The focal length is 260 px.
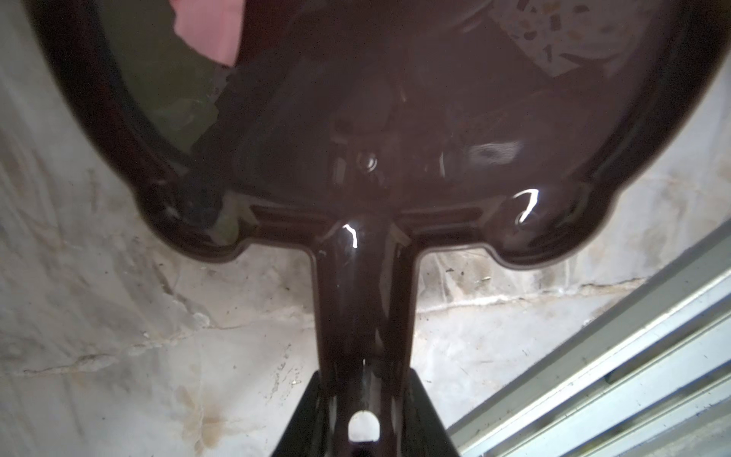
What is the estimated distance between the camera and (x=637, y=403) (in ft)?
0.40

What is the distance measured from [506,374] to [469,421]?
1.52 inches

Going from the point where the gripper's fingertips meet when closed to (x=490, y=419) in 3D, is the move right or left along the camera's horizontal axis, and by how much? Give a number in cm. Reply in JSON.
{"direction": "right", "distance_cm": 7.0}

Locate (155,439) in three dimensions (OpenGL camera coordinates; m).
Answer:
(-0.133, -0.119, -0.165)

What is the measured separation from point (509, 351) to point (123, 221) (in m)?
0.18

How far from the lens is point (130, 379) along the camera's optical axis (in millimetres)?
147

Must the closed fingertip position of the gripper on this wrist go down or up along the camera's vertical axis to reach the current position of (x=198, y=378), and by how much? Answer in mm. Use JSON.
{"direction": "down", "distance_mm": 19}

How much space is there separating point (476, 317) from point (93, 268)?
18.0 cm

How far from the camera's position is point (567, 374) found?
12.2 cm

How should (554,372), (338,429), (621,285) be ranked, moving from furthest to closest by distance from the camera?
(554,372)
(621,285)
(338,429)

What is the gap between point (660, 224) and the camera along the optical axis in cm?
9.3

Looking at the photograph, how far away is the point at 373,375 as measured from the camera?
0.08 m

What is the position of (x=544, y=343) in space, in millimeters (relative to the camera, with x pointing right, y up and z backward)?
(82, -43, -115)

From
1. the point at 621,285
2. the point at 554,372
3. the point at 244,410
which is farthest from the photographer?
the point at 244,410

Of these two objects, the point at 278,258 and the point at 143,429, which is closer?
the point at 278,258

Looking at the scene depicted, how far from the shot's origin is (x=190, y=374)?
0.14m

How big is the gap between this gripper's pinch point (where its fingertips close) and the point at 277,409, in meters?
0.08

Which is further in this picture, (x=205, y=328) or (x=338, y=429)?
(x=205, y=328)

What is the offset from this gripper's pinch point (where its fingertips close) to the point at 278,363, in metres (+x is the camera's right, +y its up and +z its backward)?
(-0.042, -0.008, -0.038)

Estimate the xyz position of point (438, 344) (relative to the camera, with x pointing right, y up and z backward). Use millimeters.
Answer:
(36, -45, -120)

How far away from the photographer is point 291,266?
0.369 feet

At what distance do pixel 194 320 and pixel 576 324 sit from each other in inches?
6.97

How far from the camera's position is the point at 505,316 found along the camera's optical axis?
112mm

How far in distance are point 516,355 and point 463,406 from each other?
39 mm

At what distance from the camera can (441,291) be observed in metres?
0.11

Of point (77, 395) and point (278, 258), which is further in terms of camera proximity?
point (77, 395)

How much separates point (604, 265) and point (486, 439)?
0.10 metres
